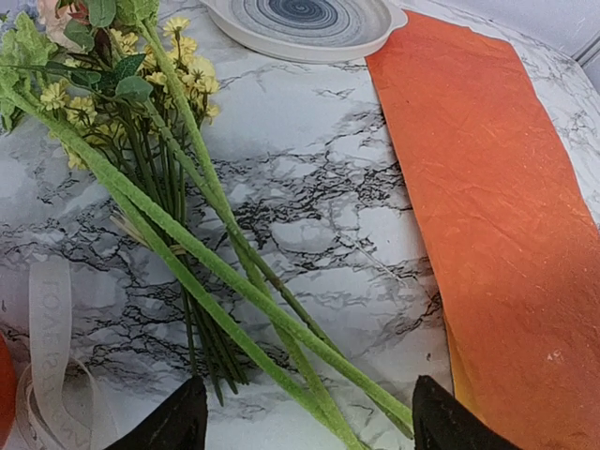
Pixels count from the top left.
Please compute the straight-line distance between the surface at column 50, row 226 and the surface at column 394, row 230. In mm, please. Reply in plain English.
Estimated: 236 mm.

the surface at column 73, row 16 further from lens than the surface at column 545, row 435
Return a boolean.
False

Can you tell how far the surface at column 329, row 218 is from the camera, in mm? Reply in plain English.
It's 204 mm away.

Depth of the surface at column 260, row 200 from the viewer, in mm? Reply in plain English.
About 199 mm.

